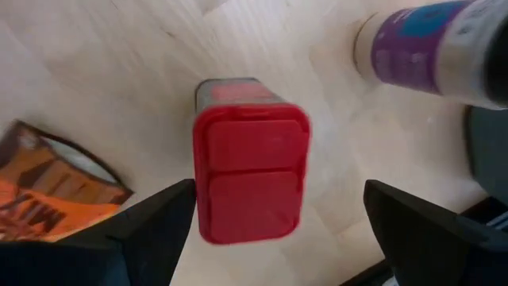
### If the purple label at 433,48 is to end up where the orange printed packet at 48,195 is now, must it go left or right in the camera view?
Left.

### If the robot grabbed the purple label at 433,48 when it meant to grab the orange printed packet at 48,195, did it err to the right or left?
Right.

